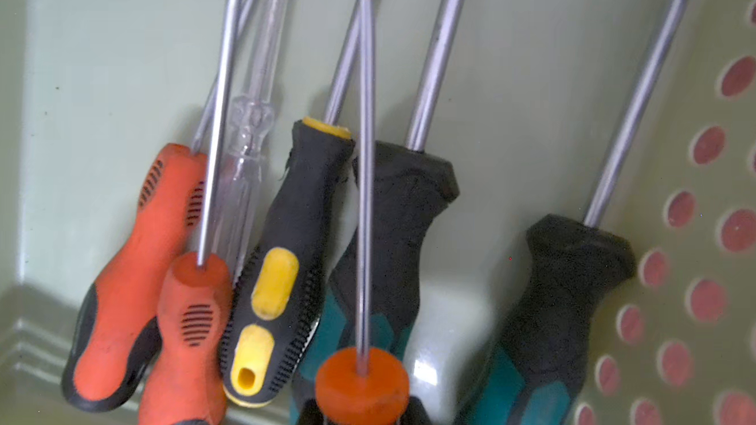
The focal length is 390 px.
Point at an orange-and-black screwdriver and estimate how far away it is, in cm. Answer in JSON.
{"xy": [117, 343], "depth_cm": 11.5}
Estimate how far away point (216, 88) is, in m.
0.116
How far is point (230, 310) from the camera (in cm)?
11.3
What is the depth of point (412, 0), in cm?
10.9
